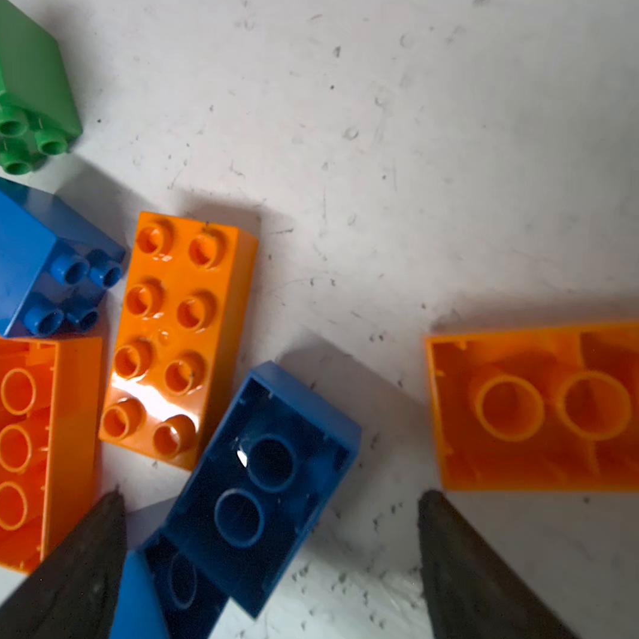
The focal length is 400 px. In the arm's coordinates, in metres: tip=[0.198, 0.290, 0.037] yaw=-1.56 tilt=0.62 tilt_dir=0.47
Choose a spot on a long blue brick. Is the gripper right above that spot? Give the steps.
Long blue brick: pixel (260, 474)
Where the gripper would land: (275, 500)
Error right in the picture ≈ -0.004 m
Error up in the picture ≈ 0.005 m
Picture right, in the arm's axes = (cos(yaw), sin(yaw)) = (cos(-1.56), sin(-1.56)) = (0.011, -1.000)
Picture up, in the arm's axes = (-sin(yaw), cos(yaw)) = (1.000, 0.011)
Move = error right × picture right + error up × picture up = -0.004 × (0.011, -1.000) + 0.005 × (1.000, 0.011) = (0.005, 0.004) m
New position = tip + move = (0.198, 0.290) + (0.005, 0.004) = (0.203, 0.294) m
Length of the move = √(0.005² + 0.004²) = 0.006 m
Lined up (within 0.02 m)? 0.006 < 0.02, so yes
